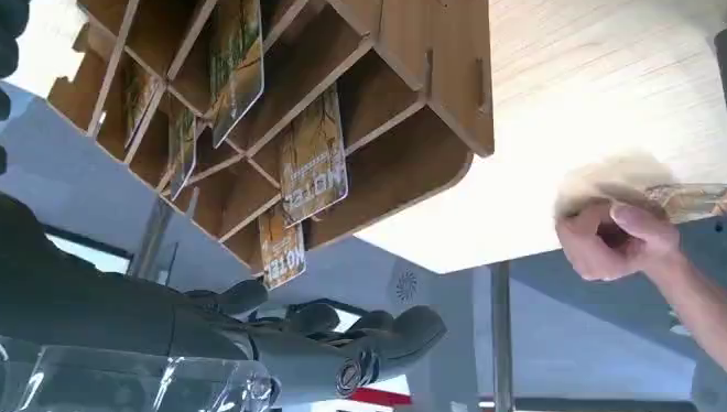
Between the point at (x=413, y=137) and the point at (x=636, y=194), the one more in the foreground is the point at (x=413, y=137).
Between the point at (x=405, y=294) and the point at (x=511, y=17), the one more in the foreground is the point at (x=511, y=17).
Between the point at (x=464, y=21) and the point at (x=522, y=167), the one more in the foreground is the point at (x=464, y=21).
